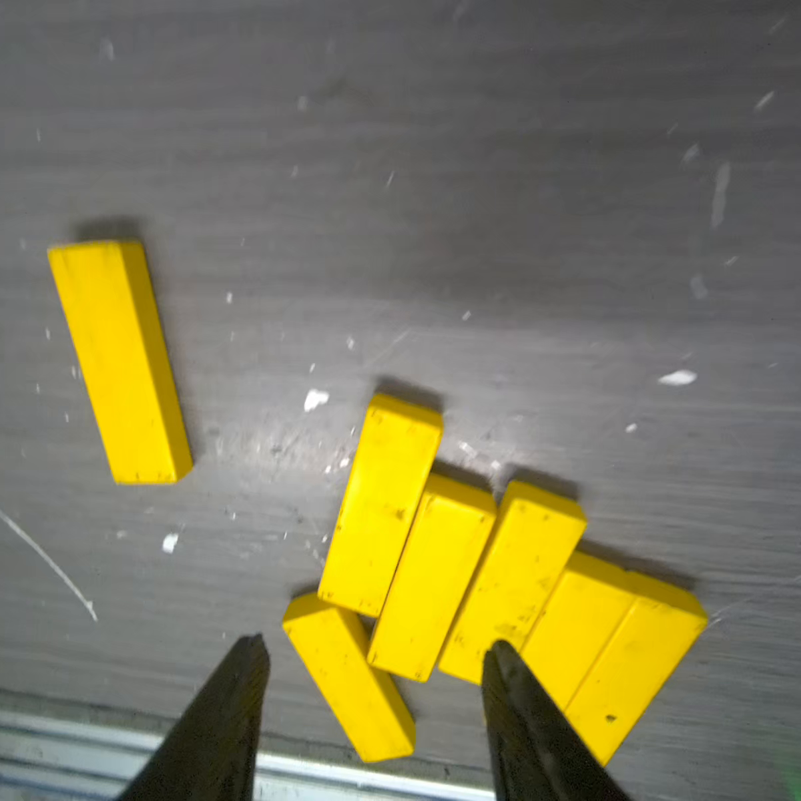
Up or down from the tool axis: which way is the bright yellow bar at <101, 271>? up
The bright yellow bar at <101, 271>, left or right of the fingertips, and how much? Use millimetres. left by 110 millimetres
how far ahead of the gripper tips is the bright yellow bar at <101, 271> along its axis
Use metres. 0.106 metres
